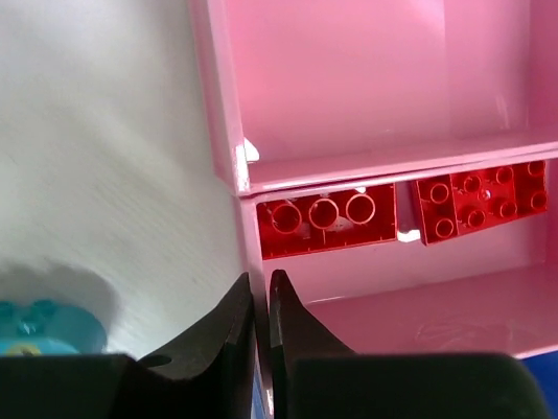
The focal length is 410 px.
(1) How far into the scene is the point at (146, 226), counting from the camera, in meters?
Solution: 0.183 m.
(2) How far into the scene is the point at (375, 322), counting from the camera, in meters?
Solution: 0.185 m.
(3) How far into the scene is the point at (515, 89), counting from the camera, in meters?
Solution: 0.203 m.
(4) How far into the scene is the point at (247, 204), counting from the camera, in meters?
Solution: 0.114 m.
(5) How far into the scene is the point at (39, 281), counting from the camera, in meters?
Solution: 0.176 m.
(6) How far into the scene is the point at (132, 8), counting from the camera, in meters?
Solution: 0.167 m.
